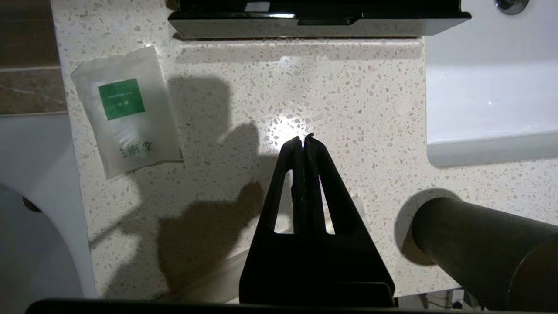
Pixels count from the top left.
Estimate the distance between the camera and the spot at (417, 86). Close to 26.5 centimetres.
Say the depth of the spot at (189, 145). It's roughly 24.6 centimetres from the lens.
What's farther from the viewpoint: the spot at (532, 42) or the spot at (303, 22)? The more distant is the spot at (532, 42).
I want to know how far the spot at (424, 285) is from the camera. Its depth is about 29.0 centimetres.
